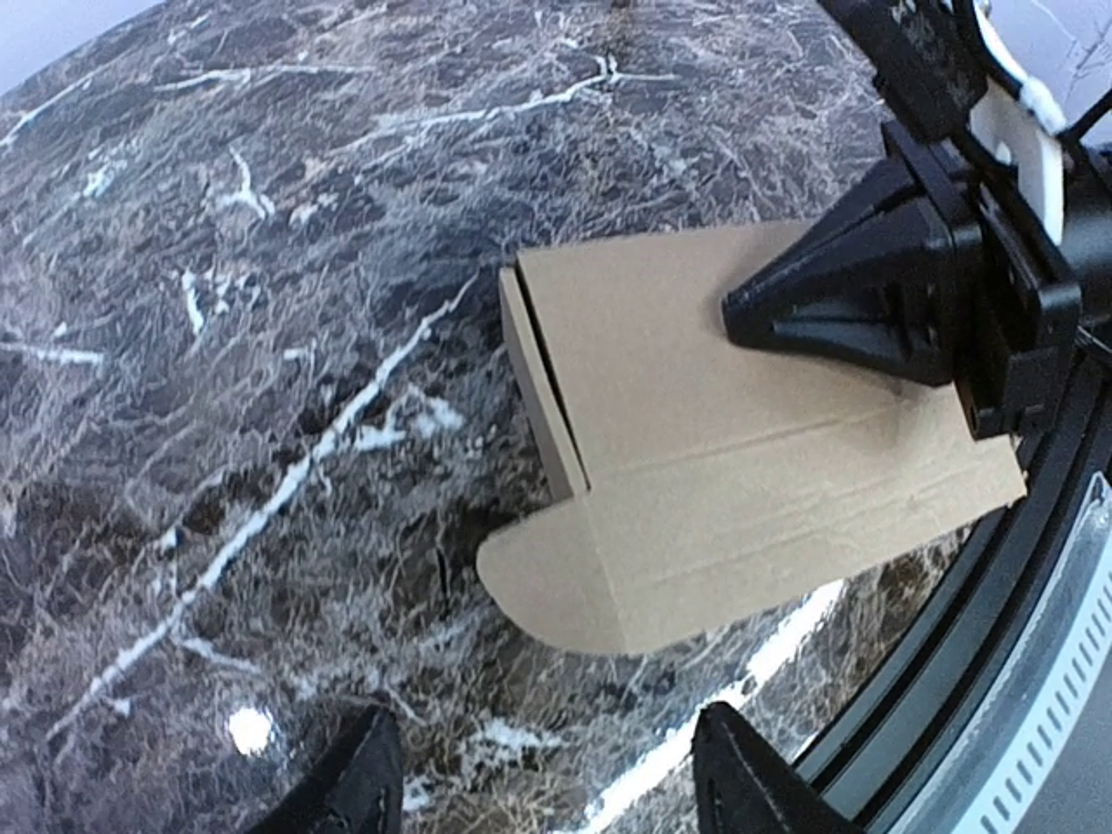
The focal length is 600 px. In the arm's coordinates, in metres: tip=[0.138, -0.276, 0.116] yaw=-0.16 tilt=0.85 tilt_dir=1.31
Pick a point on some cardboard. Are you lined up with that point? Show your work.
Cardboard: at (727, 478)
Spot straight below the gripper: (519, 706)
Offset right in the image ≈ 0.060 m
Offset up in the image ≈ 0.066 m
Image right, in the arm's axes = (cos(yaw), sin(yaw)) = (cos(-0.16), sin(-0.16)) = (0.987, -0.159)
Image up, in the arm's axes = (-sin(yaw), cos(yaw)) = (0.159, 0.987)
Move = offset right · image right + offset up · image up = 0.060 · (0.987, -0.159) + 0.066 · (0.159, 0.987) = (0.070, 0.056) m
New position = tip + move = (0.138, -0.276) + (0.070, 0.056) = (0.208, -0.220) m
Distance to move = √(0.070² + 0.056²) = 0.090 m
Lined up (within 0.02 m)? 0.090 ≥ 0.02, so no
